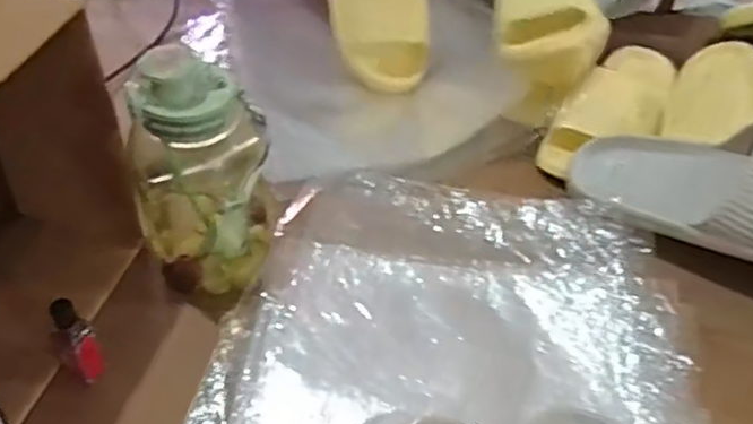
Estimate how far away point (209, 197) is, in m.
0.52
